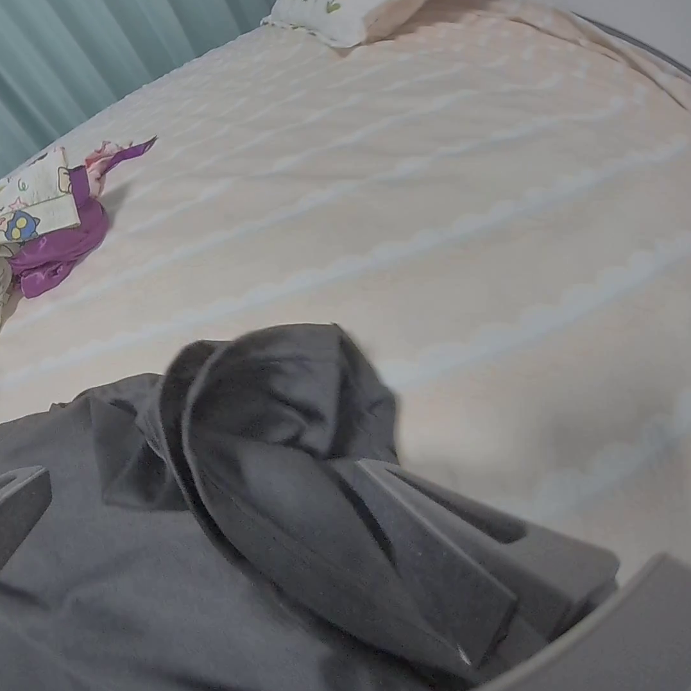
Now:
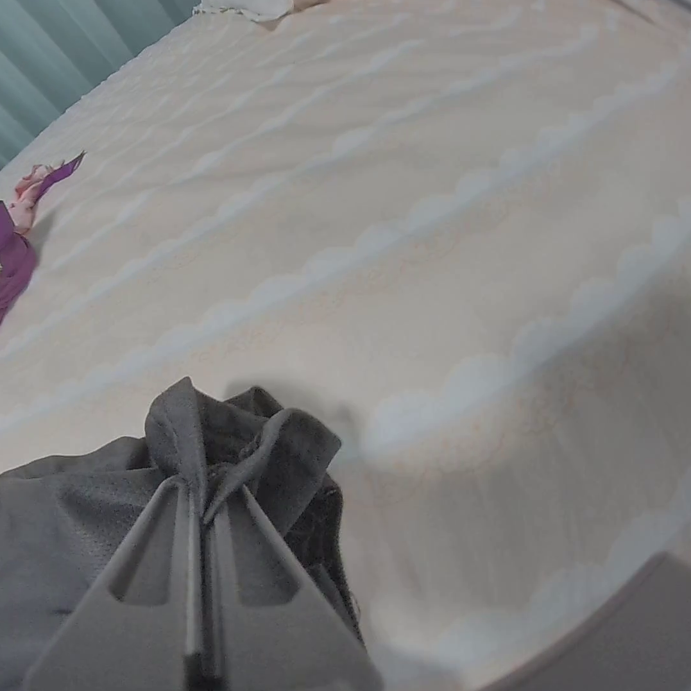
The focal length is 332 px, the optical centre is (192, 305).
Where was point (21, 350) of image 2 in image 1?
[96, 296]
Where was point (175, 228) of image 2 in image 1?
[258, 210]
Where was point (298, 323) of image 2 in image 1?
[365, 289]
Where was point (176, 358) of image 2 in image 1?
[261, 308]
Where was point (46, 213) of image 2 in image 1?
[117, 185]
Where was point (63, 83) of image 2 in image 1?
[122, 69]
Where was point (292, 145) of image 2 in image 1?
[363, 161]
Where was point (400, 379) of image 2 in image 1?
[439, 332]
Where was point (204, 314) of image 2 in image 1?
[286, 277]
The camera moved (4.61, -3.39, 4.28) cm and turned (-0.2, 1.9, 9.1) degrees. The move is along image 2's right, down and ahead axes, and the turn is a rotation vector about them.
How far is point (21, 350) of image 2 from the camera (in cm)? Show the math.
Match in image 1: (96, 296)
Lens distortion: too large to triangulate
Estimated depth ≈ 27.1 cm
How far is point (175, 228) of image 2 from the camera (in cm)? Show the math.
Match in image 1: (258, 210)
Lens distortion: small
Corrected for the turn = (258, 210) rotated by (0.2, -1.9, -9.1) degrees = (231, 201)
Parallax in x = 231 − 175 = 56 px
Pixels from centre = 231 − 192 = 39 px
Depth = (focal length × move right − pixels from centre × move ahead) ÷ parallax = (332 × 4.61 − 39 × 4.28) ÷ 56 = (1530.52 − 166.92) ÷ 56 = 1363.6 ÷ 56 = 24.3 cm
